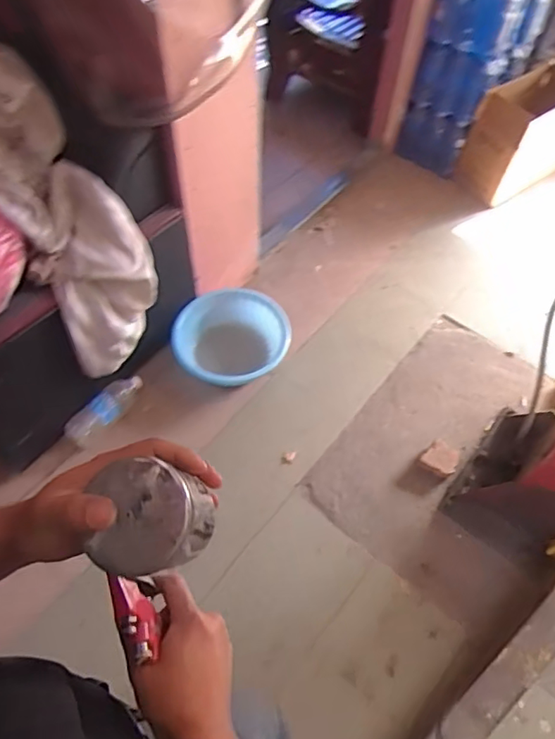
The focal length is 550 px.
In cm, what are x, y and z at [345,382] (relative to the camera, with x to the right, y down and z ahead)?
(20.7, 4.0, 168.9)

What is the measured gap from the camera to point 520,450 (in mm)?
1647

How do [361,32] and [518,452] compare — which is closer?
[518,452]

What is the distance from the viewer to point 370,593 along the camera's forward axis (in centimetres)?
151.9

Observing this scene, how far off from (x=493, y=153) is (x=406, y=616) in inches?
67.98

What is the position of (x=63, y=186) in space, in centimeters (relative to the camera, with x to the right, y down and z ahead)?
(-50.3, -43.2, 130.3)

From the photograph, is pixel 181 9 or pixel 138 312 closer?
pixel 181 9

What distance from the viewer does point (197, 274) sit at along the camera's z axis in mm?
1793

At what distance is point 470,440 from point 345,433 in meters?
0.401

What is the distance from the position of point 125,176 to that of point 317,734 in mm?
1473

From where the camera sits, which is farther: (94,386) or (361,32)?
(361,32)

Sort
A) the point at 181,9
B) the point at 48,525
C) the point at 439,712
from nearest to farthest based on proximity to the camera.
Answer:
the point at 48,525 < the point at 181,9 < the point at 439,712

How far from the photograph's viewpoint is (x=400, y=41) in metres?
2.217

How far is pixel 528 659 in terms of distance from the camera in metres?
1.288

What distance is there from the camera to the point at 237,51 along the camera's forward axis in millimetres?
1265

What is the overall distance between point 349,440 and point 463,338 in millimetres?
610

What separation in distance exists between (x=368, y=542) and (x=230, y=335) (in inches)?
31.67

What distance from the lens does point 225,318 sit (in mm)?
1890

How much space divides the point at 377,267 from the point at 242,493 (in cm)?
102.9

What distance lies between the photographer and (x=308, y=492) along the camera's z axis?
1.680 meters

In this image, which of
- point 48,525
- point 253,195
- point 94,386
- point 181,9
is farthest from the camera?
point 253,195

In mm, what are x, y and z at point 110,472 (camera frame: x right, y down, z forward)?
(-116, 72, 384)

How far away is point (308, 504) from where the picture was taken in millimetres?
1654
